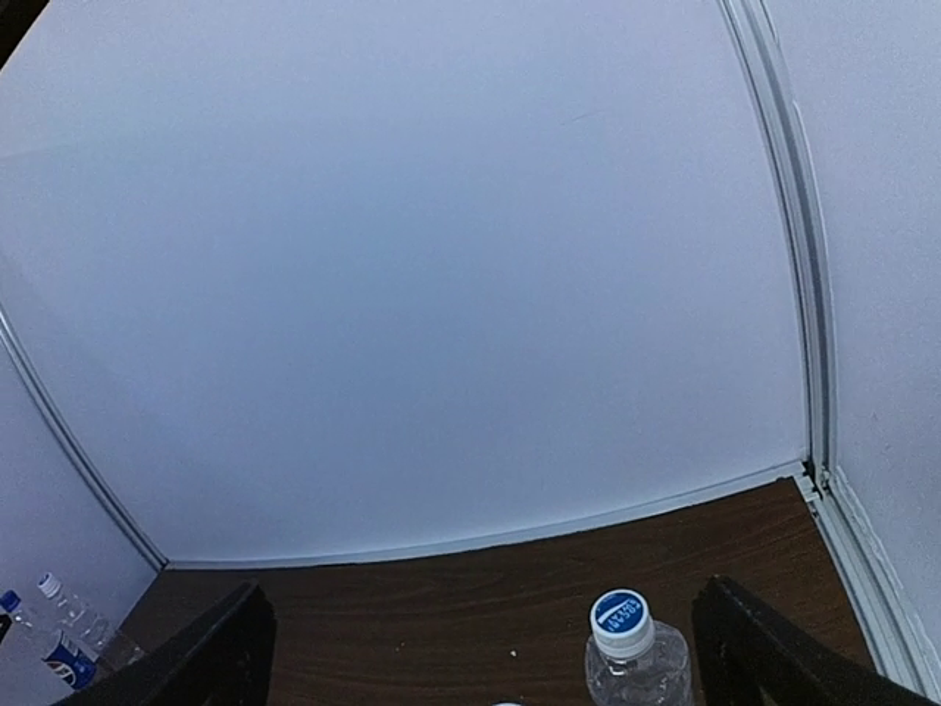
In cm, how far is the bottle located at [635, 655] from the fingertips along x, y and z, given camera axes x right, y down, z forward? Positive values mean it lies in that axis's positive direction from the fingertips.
(7.8, 10.0, 11.9)
